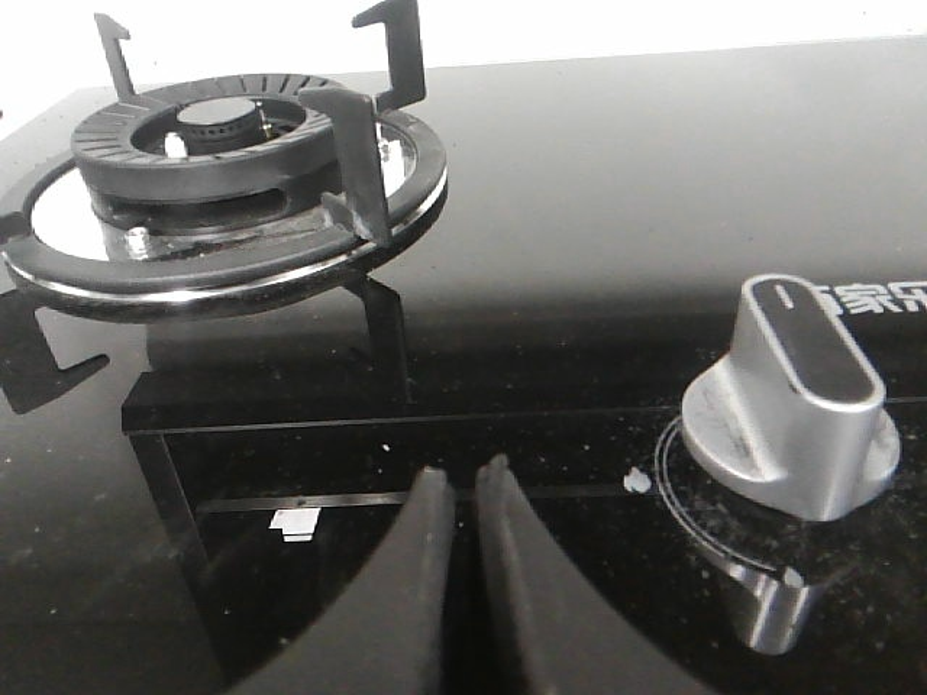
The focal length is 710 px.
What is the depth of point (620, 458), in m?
0.169
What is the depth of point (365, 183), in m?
0.238
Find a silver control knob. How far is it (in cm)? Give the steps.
Location: (787, 423)
Edge pixels: (752, 499), (845, 330)
Span in the image = √((845 - 752)² + (499 - 330)²) = 193 px
Physical span ≈ 3.7 cm
Depth = focal length × physical span / span in the image = 710 × 3.7 / 193 = 13.6 cm
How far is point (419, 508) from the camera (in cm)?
9.6
